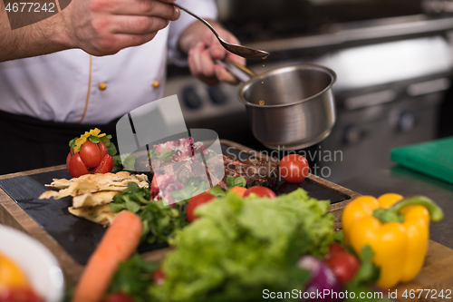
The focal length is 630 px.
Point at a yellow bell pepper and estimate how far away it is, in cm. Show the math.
Location: (391, 233)
Opposite edges: (352, 200), (423, 260)
Size in pixels = √((423 - 352)² + (260 - 200)²) = 93 px
True size ≈ 9.5 cm
Distance = focal length · true size / size in pixels = 630 · 9.5 / 93 = 64.4 cm
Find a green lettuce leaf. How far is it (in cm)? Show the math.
Location: (245, 248)
Opposite edges: (150, 288), (332, 216)
Size in pixels = √((332 - 150)² + (288 - 216)²) = 196 px
True size ≈ 17.5 cm
Distance = focal length · true size / size in pixels = 630 · 17.5 / 196 = 56.2 cm
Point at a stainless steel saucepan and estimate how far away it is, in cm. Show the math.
Location: (288, 103)
Opposite edges: (216, 62), (334, 121)
Size in pixels = √((334 - 216)² + (121 - 62)²) = 132 px
True size ≈ 18.3 cm
Distance = focal length · true size / size in pixels = 630 · 18.3 / 132 = 87.3 cm
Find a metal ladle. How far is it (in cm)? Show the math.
Location: (229, 45)
Opposite edges: (173, 4), (265, 58)
Size in pixels = √((265 - 173)² + (58 - 4)²) = 107 px
True size ≈ 14.0 cm
Distance = focal length · true size / size in pixels = 630 · 14.0 / 107 = 82.4 cm
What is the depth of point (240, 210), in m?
0.589
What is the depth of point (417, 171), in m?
1.007
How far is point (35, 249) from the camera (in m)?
0.553
